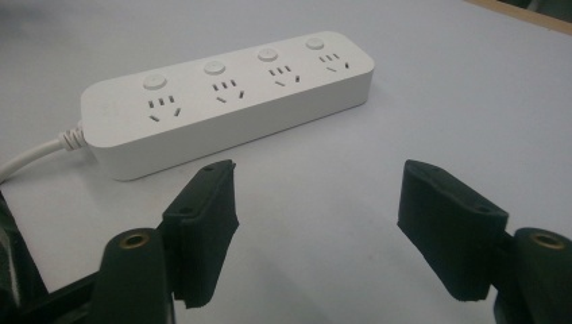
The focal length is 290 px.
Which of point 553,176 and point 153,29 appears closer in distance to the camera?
point 553,176

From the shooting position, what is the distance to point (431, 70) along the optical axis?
0.280 meters

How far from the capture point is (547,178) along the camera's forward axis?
0.201m

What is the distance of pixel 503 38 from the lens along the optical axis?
329 mm

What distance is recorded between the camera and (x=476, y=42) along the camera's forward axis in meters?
0.320

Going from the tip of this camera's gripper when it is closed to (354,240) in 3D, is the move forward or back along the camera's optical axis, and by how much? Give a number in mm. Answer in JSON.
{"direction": "forward", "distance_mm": 53}

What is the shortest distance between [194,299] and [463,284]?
0.222 ft

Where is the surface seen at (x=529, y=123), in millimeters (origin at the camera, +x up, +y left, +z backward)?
(31, -198, -236)

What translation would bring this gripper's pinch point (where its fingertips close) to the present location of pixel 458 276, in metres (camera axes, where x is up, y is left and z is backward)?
(-0.023, -0.036, 0.037)

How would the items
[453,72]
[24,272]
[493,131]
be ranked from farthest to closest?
[453,72] > [493,131] > [24,272]

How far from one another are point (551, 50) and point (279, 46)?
0.992ft

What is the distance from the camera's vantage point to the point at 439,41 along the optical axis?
318mm

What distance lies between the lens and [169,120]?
0.176m

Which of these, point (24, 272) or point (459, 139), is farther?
point (459, 139)

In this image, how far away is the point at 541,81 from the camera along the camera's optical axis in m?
0.276

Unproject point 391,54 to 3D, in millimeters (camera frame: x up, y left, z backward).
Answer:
(108, -108, -295)

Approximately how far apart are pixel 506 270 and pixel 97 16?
0.413 m

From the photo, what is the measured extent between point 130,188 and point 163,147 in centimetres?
3.4

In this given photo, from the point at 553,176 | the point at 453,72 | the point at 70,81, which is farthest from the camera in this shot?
the point at 453,72

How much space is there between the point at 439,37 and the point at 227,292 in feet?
1.104

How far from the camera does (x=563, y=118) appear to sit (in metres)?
0.243

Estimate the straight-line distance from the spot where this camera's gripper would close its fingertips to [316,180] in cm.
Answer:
8.0

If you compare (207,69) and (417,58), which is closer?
(207,69)

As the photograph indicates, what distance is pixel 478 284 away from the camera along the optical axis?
0.237ft

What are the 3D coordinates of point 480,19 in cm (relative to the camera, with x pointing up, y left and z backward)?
(17.4, -23.9, -35.6)

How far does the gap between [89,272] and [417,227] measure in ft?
0.512

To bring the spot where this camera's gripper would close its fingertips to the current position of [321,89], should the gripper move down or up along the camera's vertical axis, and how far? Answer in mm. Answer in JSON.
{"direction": "up", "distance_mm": 57}
